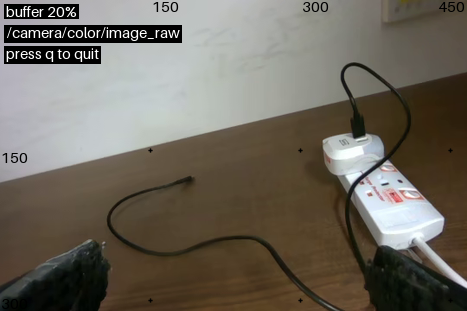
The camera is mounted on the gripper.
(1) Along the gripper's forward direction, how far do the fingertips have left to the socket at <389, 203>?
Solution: The approach-axis offset between the TCP and the socket at <389, 203> is 6.9 inches.
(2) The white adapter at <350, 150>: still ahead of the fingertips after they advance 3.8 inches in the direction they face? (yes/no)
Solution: Yes
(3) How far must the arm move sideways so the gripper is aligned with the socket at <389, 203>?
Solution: To be in line with the socket at <389, 203>, the fingertips should slide 6.2 inches right.
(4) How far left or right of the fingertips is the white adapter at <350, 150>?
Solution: The off-center distance of the white adapter at <350, 150> from the gripper centerline is 5.3 inches right.
